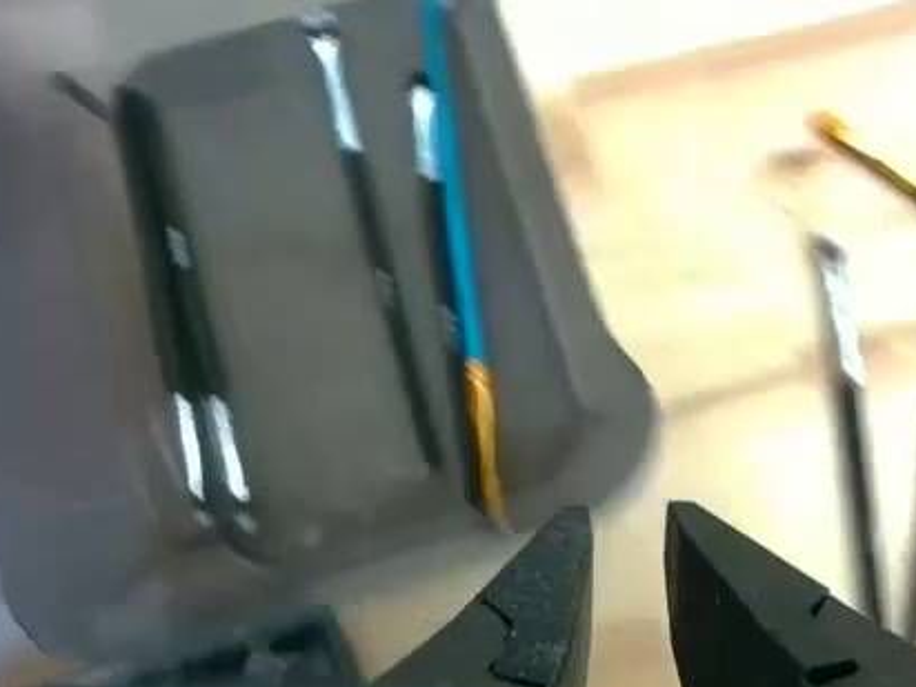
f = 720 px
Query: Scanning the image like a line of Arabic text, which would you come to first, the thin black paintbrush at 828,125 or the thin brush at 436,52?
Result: the thin black paintbrush
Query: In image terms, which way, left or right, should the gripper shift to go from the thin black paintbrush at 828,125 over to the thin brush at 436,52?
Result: left
